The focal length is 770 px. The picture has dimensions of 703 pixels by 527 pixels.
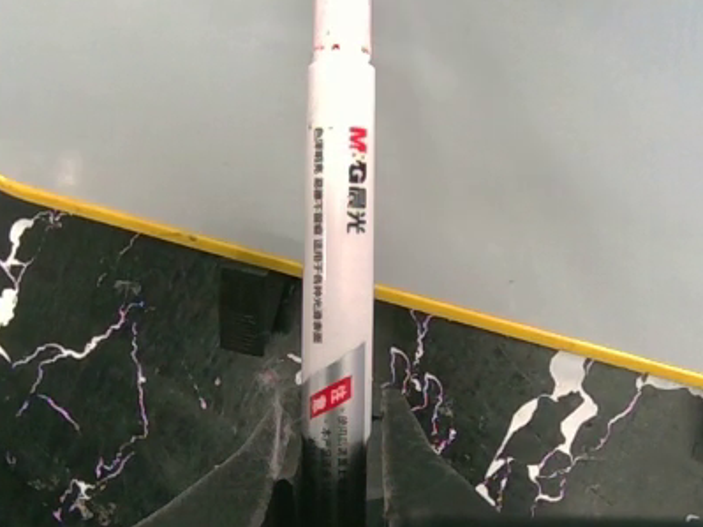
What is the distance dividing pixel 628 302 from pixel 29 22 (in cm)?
14.7

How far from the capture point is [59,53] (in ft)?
0.561

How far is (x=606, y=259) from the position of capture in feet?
0.562

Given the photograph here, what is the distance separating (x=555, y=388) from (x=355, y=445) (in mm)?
137

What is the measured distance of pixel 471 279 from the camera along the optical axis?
192 mm

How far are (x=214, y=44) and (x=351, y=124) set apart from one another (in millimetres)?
59

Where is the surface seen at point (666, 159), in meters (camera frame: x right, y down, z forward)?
(0.060, -0.020, 0.143)

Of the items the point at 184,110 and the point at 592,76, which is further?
the point at 184,110

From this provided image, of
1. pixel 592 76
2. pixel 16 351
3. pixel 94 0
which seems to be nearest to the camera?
pixel 592 76

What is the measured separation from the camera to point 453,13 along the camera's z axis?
5.23 inches

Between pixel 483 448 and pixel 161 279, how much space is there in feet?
0.373

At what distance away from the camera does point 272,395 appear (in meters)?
0.239

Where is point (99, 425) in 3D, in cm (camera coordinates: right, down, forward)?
(-8.1, 5.3, 24.7)

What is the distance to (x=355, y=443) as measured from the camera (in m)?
0.106

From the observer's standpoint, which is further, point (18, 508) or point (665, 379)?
point (18, 508)

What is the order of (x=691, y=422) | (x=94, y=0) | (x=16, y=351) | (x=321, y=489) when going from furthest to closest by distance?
(x=16, y=351) > (x=691, y=422) > (x=94, y=0) > (x=321, y=489)

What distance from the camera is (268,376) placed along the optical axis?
0.239 metres

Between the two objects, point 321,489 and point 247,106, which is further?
point 247,106

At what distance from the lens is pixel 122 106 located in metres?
0.178

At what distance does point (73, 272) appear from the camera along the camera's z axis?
9.75 inches

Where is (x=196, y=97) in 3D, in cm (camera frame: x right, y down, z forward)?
(-3.3, -3.5, 16.9)

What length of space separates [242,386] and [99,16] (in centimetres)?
12.1

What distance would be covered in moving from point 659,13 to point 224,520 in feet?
0.327
